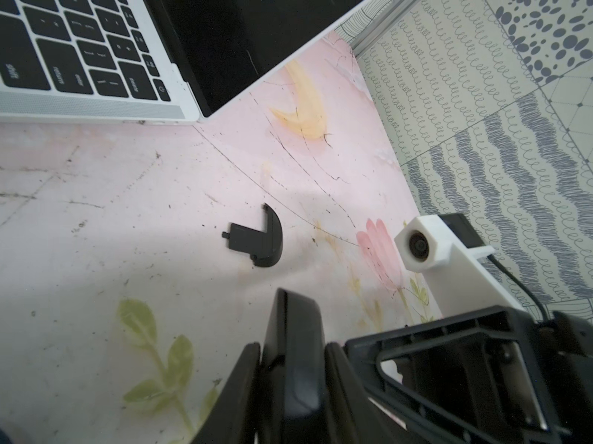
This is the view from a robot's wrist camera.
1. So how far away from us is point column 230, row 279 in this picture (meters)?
0.174
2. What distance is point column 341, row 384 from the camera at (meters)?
0.070
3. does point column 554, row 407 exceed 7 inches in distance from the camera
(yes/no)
No
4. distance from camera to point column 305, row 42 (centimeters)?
16.7
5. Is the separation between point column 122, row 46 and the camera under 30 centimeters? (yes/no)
Yes
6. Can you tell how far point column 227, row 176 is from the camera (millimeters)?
203
